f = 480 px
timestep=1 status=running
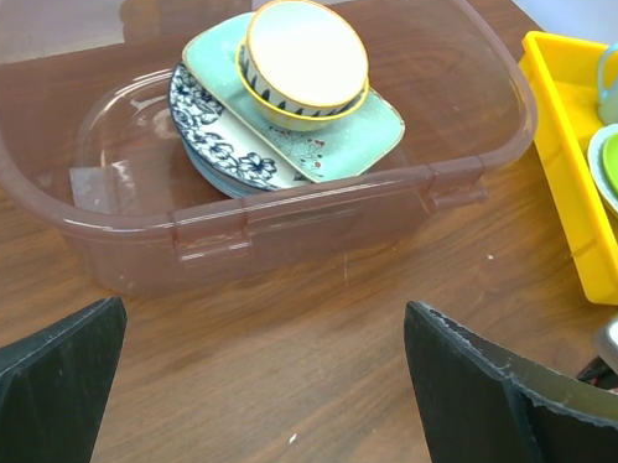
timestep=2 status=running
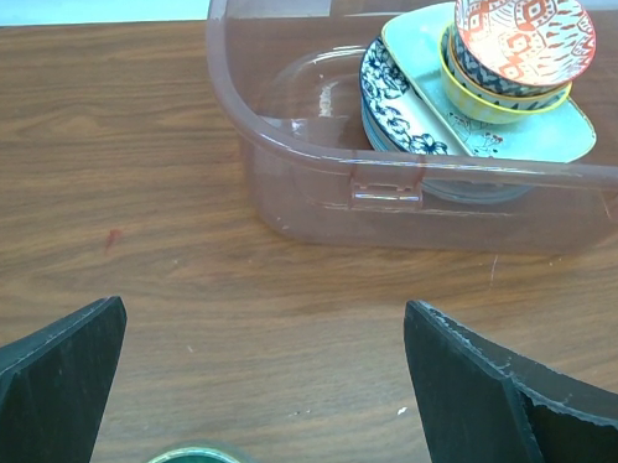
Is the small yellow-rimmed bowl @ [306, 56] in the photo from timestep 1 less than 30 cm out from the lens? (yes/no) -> No.
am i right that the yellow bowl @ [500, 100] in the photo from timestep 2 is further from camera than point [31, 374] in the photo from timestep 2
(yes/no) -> Yes.
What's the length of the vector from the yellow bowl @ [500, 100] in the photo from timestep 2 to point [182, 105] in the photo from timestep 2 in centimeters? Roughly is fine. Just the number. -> 31
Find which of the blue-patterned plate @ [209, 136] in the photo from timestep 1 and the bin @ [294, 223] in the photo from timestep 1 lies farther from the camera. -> blue-patterned plate
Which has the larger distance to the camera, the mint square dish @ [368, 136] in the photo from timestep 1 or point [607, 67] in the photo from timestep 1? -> point [607, 67] in the photo from timestep 1
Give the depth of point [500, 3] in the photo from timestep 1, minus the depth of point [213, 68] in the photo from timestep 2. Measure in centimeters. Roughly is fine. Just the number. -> 46
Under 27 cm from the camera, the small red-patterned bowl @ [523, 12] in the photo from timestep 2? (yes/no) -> No.
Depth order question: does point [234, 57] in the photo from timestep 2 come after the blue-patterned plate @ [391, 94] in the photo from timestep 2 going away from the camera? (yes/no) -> No.
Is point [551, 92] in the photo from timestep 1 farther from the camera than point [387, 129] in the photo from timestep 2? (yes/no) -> Yes.
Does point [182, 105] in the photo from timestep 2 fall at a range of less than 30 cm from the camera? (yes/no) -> No.
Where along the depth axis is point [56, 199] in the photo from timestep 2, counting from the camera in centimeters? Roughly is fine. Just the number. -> 43
